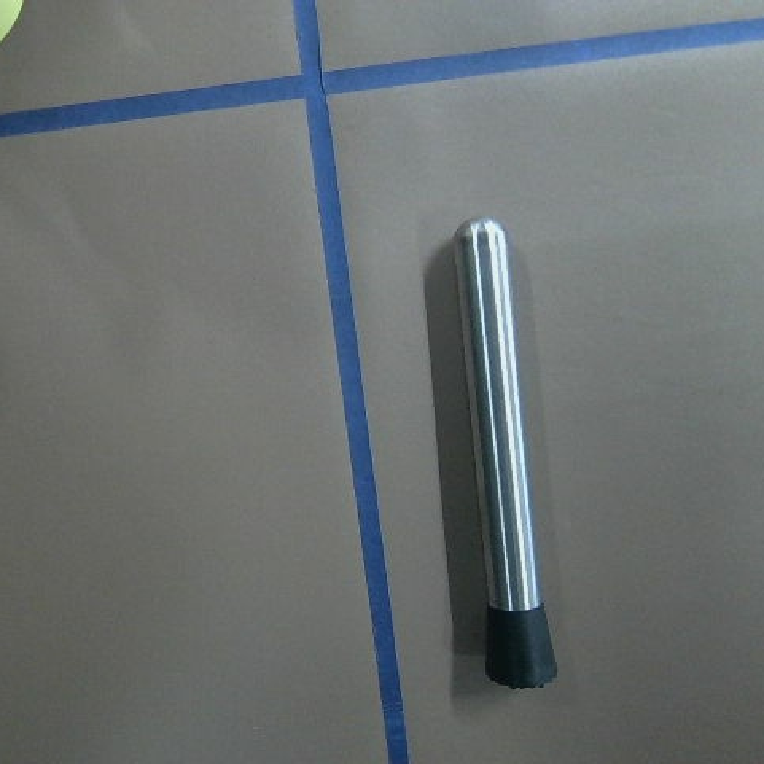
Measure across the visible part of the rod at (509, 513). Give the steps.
Actual size ≈ 20.8 cm
Edge pixels: (488, 219), (522, 688)
Size in the image = √((522 - 488)² + (688 - 219)²) = 470 px
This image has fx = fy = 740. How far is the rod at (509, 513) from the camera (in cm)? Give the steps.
Depth = focal length · actual size / size in the image = 740 · 20.8 / 470 = 32.7 cm
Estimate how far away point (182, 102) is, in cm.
32.4
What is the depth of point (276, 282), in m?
0.33
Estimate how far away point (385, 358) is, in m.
0.34
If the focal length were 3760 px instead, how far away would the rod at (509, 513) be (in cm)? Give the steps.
Depth = focal length · actual size / size in the image = 3760 · 20.8 / 470 = 166.4 cm
